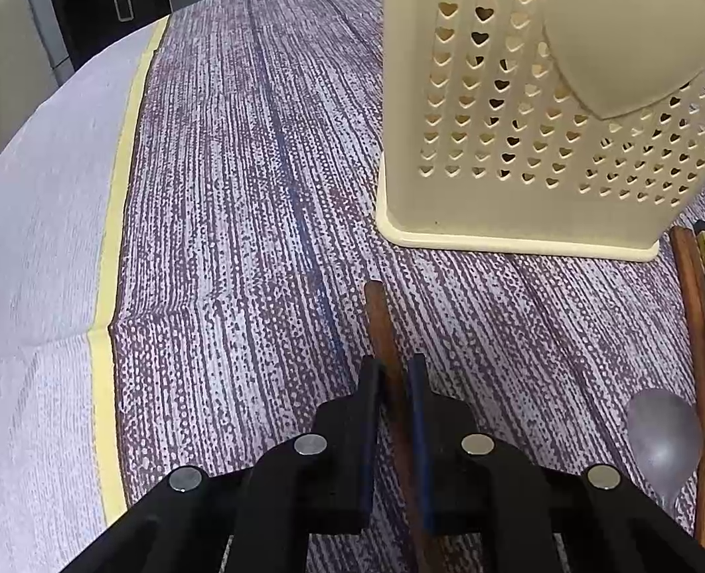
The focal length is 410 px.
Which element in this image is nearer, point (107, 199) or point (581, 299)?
point (581, 299)

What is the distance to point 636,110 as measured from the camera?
9.0 cm

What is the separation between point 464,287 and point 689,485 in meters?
0.119

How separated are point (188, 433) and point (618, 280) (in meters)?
0.174

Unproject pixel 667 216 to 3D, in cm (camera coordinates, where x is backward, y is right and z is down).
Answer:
(-12.7, 12.7, -2.7)

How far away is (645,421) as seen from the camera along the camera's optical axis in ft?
0.367

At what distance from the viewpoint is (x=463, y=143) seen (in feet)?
0.379

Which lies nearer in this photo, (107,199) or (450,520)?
(450,520)

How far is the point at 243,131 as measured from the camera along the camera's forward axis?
0.666 ft

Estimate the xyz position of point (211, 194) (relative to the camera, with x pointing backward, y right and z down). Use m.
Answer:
(-0.178, -0.066, -0.042)

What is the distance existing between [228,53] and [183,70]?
36 millimetres

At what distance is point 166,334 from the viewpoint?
14.0cm

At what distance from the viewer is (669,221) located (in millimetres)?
129

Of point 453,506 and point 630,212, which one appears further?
point 630,212

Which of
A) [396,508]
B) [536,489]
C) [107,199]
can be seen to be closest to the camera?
[536,489]

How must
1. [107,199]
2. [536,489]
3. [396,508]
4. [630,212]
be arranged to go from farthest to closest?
[107,199] > [630,212] > [396,508] > [536,489]

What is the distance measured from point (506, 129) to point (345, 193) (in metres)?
0.082

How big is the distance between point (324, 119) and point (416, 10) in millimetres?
131

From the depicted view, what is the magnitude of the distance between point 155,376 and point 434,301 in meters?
0.105

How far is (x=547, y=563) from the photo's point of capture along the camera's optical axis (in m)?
0.045

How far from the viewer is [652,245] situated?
5.75 inches

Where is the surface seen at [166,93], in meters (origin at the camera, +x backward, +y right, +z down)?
(-0.231, -0.127, -0.125)

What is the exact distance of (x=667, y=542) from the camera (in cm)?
4.2
